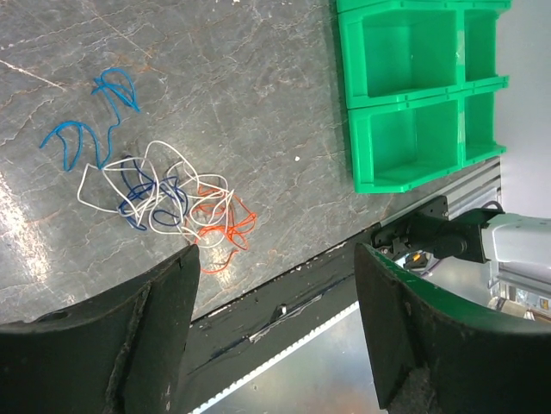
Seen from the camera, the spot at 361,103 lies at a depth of 0.453 meters.
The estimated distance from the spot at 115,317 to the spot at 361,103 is 0.439 meters.
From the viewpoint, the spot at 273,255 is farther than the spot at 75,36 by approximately 0.158 meters.
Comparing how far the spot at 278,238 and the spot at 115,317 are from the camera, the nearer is the spot at 115,317.
